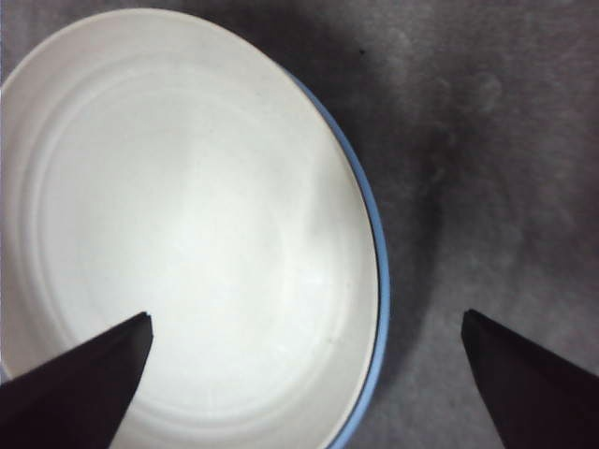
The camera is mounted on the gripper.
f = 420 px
Determine whether the spot at x=212, y=396 is positioned farther from the camera than the spot at x=307, y=148.
A. No
B. Yes
Answer:
B
Let me check the distance from the spot at x=307, y=148 to the spot at x=212, y=396.
A. 12.5cm
B. 7.3cm
Answer:
A
Please tell me the depth of the spot at x=6, y=72 as seen from the camera.
A. 49.3cm
B. 25.3cm
Answer:
B
how far apart the spot at x=276, y=176 and the spot at x=387, y=94
A. 10.5cm
B. 5.6cm
Answer:
B
How long would a straight line from the spot at x=234, y=373 to the spot at x=45, y=158 be?
A. 14.2cm
B. 7.6cm
C. 2.2cm
D. 4.0cm
Answer:
A
